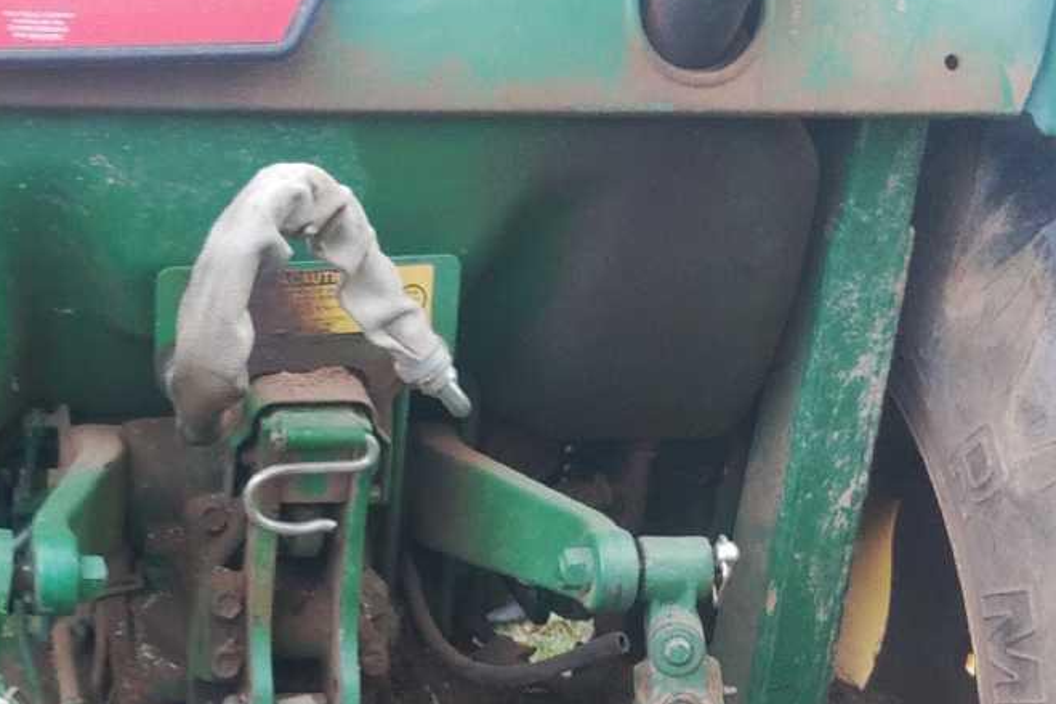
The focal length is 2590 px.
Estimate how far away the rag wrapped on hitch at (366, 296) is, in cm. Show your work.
Edge pixels: (166, 392), (465, 392)
Actual span ≈ 20.7 cm
Apparent span = 465 - 166 = 299 px
Distance = focal length * actual span / apparent span = 2590 * 20.7 / 299 = 179.3 cm
